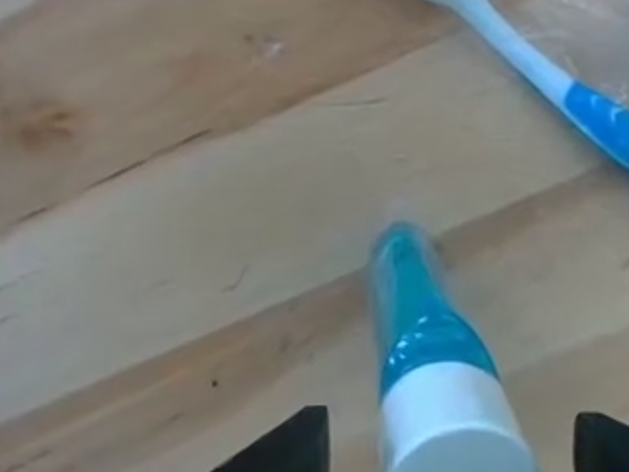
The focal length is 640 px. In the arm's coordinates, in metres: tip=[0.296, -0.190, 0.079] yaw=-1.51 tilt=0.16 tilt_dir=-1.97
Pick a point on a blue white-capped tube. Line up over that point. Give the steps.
Blue white-capped tube: at (457, 455)
Going straight down, the gripper lands at: (453, 436)
Offset right in the image ≈ -0.004 m
Offset up in the image ≈ 0.010 m (measured parallel to the ground, though from here the point appears below the landing spot)
Image right, in the arm's axes = (cos(yaw), sin(yaw)) = (cos(-1.51), sin(-1.51)) = (0.061, -0.998)
Image up, in the arm's axes = (-sin(yaw), cos(yaw)) = (0.998, 0.061)
Move = offset right * image right + offset up * image up = -0.004 * (0.061, -0.998) + 0.010 * (0.998, 0.061) = (0.010, 0.005) m
Goal = tip + move = (0.296, -0.190) + (0.010, 0.005) = (0.306, -0.185) m
Distance to move = sqrt(0.010^2 + 0.005^2) = 0.011 m
Lined up already (within 0.02 m)? 0.011 < 0.02, so yes
